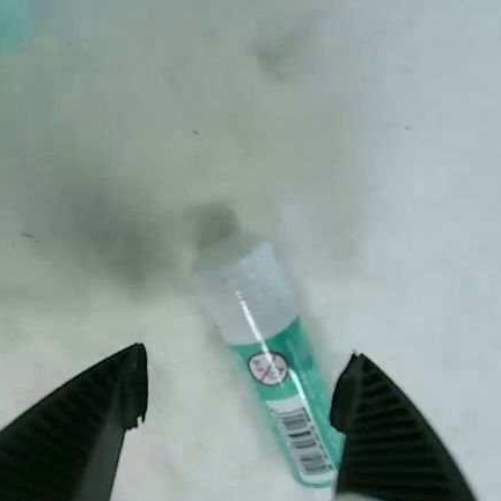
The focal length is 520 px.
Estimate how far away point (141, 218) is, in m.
0.14
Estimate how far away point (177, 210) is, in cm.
14.5
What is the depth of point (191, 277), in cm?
15.2
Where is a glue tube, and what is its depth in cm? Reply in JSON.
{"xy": [242, 284], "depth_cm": 14.6}
